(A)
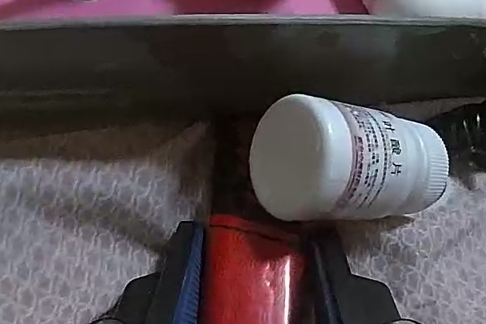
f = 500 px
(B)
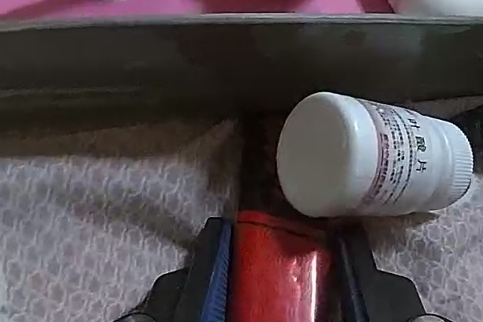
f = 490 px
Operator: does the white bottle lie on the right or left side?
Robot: right
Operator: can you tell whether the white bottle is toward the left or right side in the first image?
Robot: right
